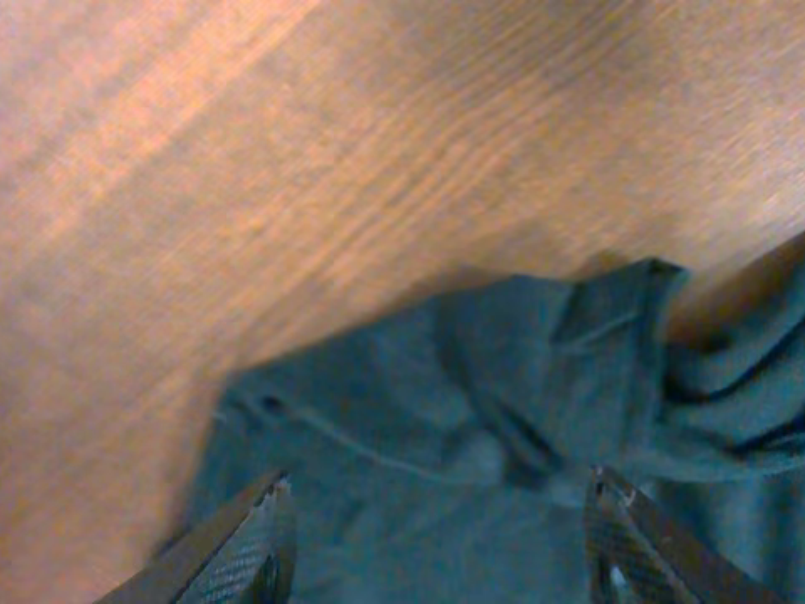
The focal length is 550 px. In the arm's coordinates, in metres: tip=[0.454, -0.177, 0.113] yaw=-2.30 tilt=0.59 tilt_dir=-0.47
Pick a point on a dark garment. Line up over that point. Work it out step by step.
Dark garment: at (438, 420)
Where the gripper would land: (489, 427)
Error right in the image ~ -0.019 m
Error up in the image ~ 0.002 m
Image right, in the arm's axes = (cos(yaw), sin(yaw)) = (cos(-2.30), sin(-2.30)) = (-0.666, -0.746)
Image up, in the arm's axes = (-sin(yaw), cos(yaw)) = (0.746, -0.666)
Move = error right * image right + error up * image up = -0.019 * (-0.666, -0.746) + 0.002 * (0.746, -0.666) = (0.014, 0.013) m
Goal = tip + move = (0.454, -0.177) + (0.014, 0.013) = (0.468, -0.164) m
Length of the move = sqrt(0.014**2 + 0.013**2) = 0.019 m
Lined up already (within 0.02 m)? 0.019 < 0.02, so yes
